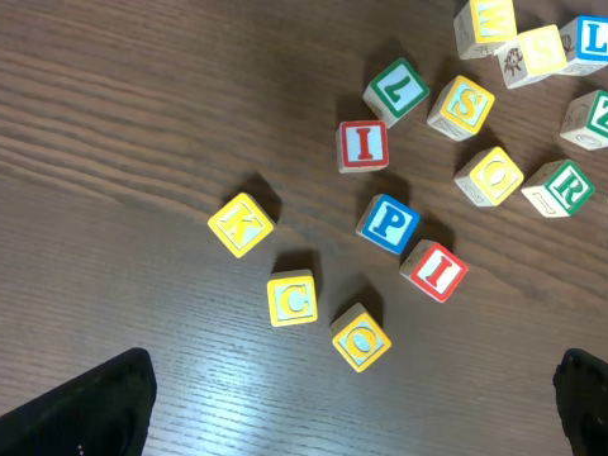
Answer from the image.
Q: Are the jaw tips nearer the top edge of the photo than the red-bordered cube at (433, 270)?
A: No.
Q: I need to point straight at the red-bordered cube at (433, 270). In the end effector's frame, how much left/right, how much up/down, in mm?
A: It's 55 mm to the right and 72 mm down.
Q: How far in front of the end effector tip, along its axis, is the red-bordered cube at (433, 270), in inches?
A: It's 6.4 in.
